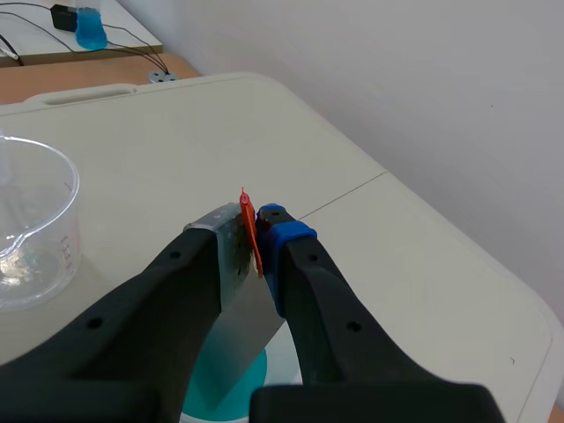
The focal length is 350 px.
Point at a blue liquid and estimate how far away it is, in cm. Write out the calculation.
Position in the image: (91, 34)
Edge pixels: (77, 29), (102, 29)
Size in the image = 102 - 77 = 25 px
Actual size ≈ 5.7 cm
Depth = focal length · actual size / size in the image = 350 · 5.7 / 25 = 79.8 cm
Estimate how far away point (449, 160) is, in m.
0.53
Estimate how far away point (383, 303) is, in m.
0.32
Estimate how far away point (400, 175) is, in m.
0.60
